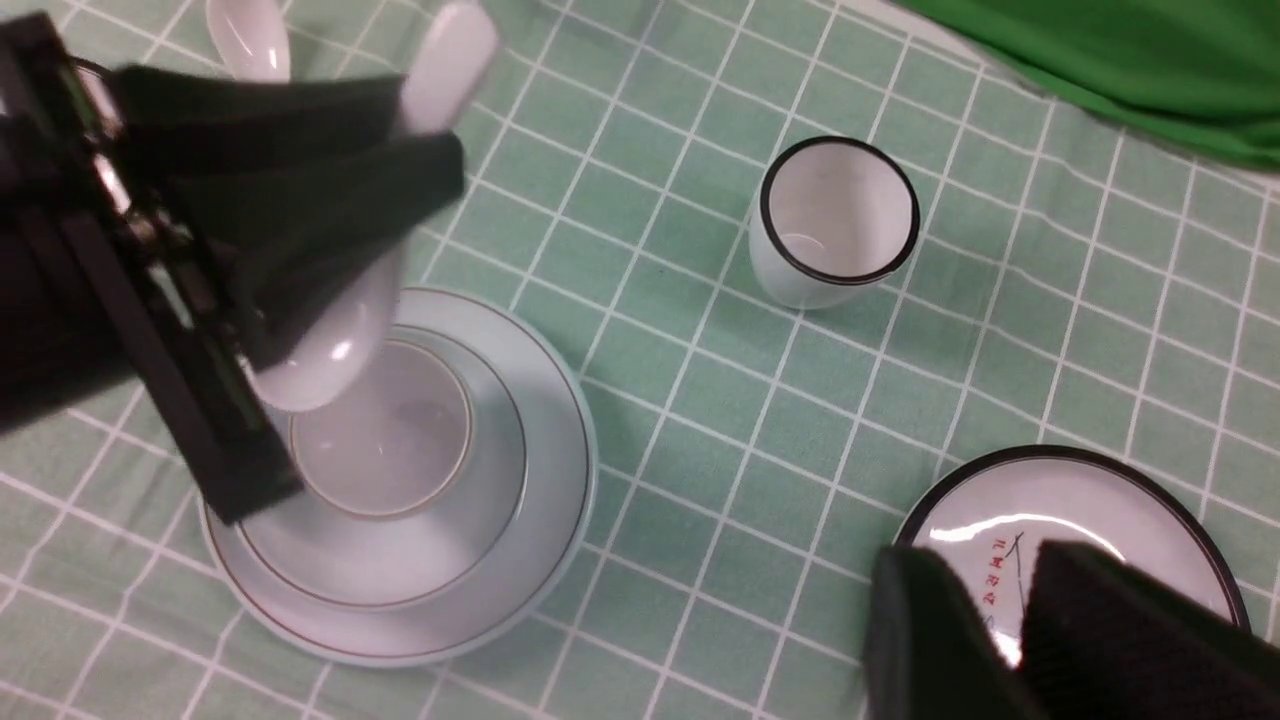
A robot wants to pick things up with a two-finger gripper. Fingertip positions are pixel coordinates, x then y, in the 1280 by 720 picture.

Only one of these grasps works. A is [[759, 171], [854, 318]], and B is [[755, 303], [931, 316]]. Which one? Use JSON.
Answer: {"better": "A", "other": "slips"}

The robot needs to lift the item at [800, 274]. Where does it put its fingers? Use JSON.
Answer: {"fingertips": [[741, 200], [883, 298]]}

